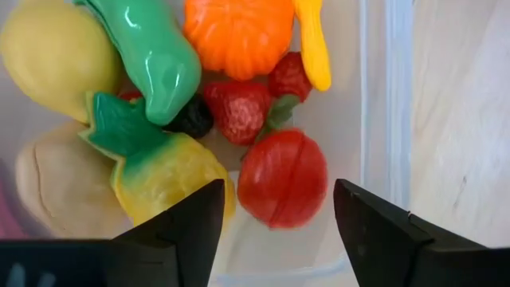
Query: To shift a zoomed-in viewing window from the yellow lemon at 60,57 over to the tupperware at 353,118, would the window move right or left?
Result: right
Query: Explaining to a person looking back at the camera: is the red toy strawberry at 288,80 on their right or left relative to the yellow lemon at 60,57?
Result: left
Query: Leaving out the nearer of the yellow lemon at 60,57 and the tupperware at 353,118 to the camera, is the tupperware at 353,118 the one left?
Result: yes
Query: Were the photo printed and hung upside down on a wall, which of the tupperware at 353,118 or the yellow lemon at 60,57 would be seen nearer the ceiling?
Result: the tupperware
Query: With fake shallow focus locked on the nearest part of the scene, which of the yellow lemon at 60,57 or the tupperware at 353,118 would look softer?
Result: the tupperware
